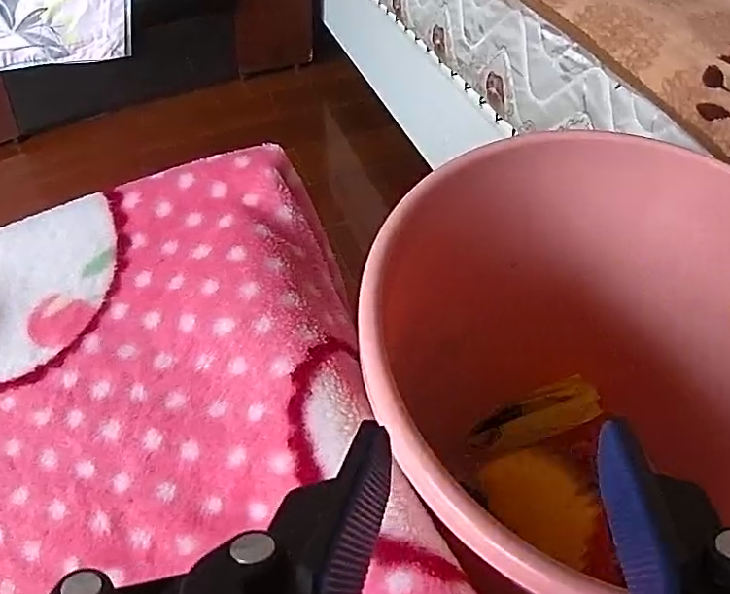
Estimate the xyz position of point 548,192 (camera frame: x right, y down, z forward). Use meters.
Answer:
(0.084, -0.049, 0.265)

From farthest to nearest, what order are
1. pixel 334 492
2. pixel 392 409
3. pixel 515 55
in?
pixel 515 55
pixel 392 409
pixel 334 492

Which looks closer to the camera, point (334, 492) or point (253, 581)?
point (253, 581)

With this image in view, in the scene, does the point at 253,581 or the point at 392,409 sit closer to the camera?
the point at 253,581

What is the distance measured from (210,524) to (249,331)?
0.237ft

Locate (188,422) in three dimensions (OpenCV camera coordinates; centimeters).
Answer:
(-6.4, 4.3, 20.3)

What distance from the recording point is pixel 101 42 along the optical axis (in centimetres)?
106.0

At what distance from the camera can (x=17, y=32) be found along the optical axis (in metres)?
0.979

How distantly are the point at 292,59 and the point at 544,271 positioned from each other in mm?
1182

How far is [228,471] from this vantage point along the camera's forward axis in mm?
189

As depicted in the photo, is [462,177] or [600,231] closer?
[462,177]

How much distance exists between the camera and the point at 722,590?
0.063 metres

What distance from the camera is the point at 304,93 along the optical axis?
1272 mm

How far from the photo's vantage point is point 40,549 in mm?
172

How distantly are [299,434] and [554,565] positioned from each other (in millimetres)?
91

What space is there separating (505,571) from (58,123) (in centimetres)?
137.9

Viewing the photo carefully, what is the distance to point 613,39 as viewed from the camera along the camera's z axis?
442mm

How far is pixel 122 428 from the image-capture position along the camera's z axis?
0.202m

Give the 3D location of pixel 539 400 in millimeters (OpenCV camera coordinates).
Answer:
(110, 67, 367)

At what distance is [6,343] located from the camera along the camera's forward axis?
22.7 centimetres

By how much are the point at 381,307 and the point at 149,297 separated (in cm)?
10.8

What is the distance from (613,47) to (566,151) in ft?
0.857

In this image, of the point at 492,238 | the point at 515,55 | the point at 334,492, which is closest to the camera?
the point at 334,492
